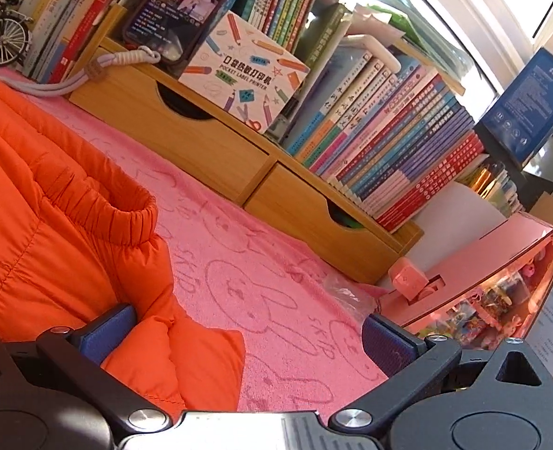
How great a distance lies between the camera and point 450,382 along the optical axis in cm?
8.0

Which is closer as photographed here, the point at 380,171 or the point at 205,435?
the point at 205,435

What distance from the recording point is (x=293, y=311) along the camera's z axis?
30.5 centimetres

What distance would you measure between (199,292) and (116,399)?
0.177 m

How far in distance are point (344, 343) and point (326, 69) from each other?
32.9 cm

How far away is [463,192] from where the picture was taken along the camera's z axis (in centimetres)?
46.6

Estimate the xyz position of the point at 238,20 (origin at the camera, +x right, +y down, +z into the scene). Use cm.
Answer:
(-3.7, -21.5, 32.3)

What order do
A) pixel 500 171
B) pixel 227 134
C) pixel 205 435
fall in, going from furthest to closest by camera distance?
pixel 500 171 → pixel 227 134 → pixel 205 435

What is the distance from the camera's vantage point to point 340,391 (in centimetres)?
24.7

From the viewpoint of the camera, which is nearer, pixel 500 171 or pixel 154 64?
pixel 154 64

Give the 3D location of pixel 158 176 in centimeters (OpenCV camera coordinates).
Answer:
(-12.1, -5.1, 34.4)

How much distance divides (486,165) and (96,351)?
0.545 metres

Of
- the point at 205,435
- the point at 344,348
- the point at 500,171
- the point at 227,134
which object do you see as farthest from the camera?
the point at 500,171

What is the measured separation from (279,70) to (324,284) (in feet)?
0.814

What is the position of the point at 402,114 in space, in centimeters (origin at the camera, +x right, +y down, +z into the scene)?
(17.5, -15.1, 44.7)

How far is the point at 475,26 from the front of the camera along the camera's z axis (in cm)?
54.3

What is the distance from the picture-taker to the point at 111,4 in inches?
11.50

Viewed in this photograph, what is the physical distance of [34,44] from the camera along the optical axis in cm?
30.6

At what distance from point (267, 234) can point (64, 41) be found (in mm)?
340

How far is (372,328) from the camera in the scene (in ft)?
0.409

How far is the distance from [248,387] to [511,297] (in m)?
0.318

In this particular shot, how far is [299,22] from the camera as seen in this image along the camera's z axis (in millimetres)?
400

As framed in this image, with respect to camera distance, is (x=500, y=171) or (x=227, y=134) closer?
(x=227, y=134)
